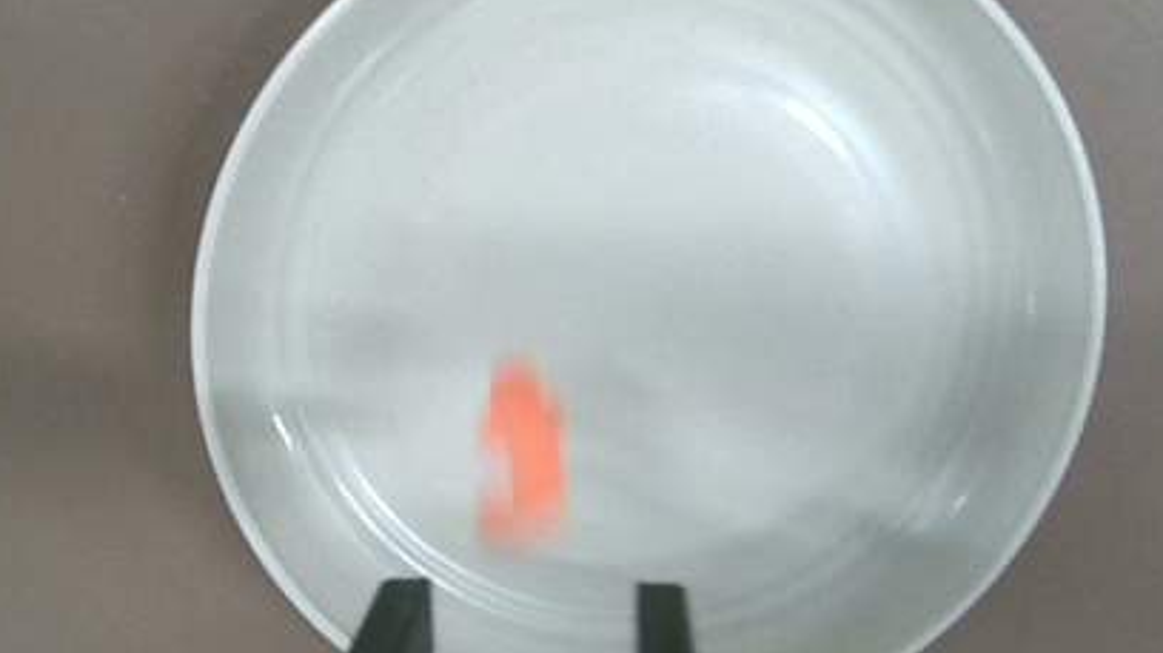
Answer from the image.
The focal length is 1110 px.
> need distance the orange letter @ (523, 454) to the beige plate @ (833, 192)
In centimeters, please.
About 9.5 centimetres.
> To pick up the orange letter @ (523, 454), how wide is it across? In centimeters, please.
About 1.9 centimetres.
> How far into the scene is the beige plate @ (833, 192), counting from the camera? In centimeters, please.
About 25.5 centimetres.
